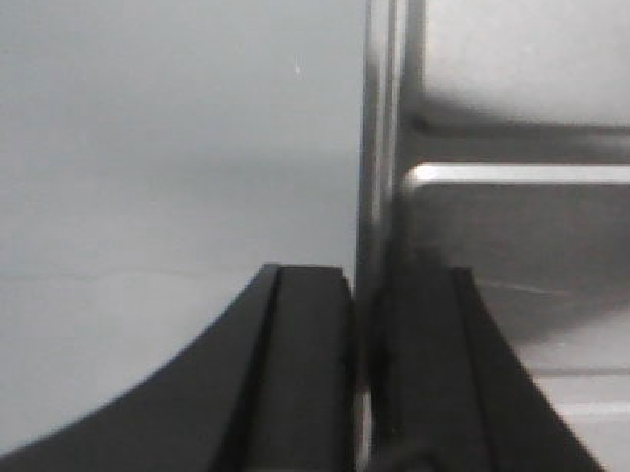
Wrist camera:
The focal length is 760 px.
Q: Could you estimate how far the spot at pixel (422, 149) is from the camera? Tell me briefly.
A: Maybe 0.133 m.
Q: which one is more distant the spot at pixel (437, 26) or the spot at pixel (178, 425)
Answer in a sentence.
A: The spot at pixel (437, 26), it's more distant.
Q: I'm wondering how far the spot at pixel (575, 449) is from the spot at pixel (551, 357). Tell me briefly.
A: Roughly 0.077 m in a straight line.
